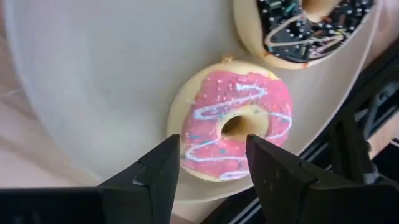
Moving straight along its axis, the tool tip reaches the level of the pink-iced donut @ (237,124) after 3 centimeters.
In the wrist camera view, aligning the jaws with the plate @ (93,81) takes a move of 6 centimeters to the left and 3 centimeters up.
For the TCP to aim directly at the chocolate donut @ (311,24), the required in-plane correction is 5 centimeters to the right and 6 centimeters up.
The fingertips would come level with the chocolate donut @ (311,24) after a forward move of 2 centimeters.
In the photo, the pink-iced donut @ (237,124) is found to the right of the gripper.
